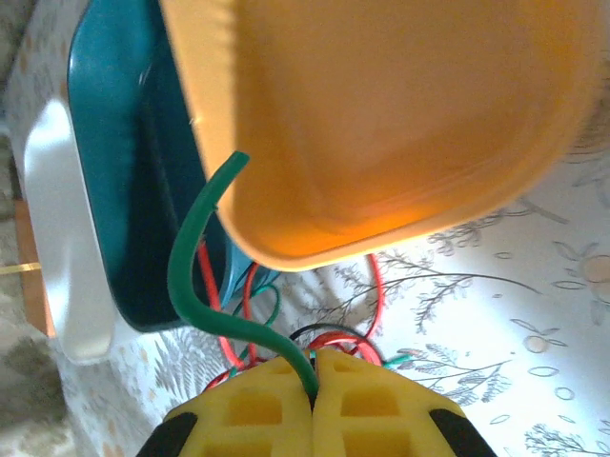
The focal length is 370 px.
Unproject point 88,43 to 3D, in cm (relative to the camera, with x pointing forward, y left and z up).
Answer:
(27.4, 16.4, 13.8)

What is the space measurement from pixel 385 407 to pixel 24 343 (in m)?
0.80

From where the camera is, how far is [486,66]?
165mm

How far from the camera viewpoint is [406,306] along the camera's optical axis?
0.20 meters

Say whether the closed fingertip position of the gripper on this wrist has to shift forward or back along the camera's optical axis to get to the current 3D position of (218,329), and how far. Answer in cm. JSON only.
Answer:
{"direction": "back", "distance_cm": 3.2}

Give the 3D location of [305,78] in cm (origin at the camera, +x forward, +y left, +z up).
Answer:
(22.6, 0.1, 9.1)

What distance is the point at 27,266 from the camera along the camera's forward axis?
23.94 inches

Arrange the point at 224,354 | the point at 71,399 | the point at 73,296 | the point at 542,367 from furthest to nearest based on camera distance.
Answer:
the point at 71,399 > the point at 73,296 > the point at 224,354 > the point at 542,367

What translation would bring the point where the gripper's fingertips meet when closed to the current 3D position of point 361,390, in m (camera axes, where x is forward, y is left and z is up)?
(-0.022, -0.009, 0.004)

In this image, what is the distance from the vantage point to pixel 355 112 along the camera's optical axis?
209 millimetres

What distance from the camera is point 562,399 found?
161 mm

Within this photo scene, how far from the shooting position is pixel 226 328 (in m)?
0.06

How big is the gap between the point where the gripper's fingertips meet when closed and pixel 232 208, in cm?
9.4

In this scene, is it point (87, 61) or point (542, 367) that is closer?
point (542, 367)

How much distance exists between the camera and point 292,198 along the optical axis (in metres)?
0.21

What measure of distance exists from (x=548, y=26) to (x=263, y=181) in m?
0.14

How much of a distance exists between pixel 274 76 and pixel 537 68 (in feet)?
0.45

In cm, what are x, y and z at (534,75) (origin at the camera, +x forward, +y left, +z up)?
(15.4, -9.5, 6.4)

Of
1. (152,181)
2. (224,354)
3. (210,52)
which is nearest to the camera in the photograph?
(210,52)

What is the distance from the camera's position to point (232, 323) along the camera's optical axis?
0.206ft

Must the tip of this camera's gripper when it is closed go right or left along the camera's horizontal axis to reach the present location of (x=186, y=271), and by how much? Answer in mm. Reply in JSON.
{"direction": "left", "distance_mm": 21}

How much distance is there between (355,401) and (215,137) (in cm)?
14.7

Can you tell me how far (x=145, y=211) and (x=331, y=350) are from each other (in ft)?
0.92

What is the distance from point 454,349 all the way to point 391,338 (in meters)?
0.04

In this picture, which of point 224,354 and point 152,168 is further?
point 152,168

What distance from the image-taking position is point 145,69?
324 millimetres

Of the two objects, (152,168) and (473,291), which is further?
(152,168)
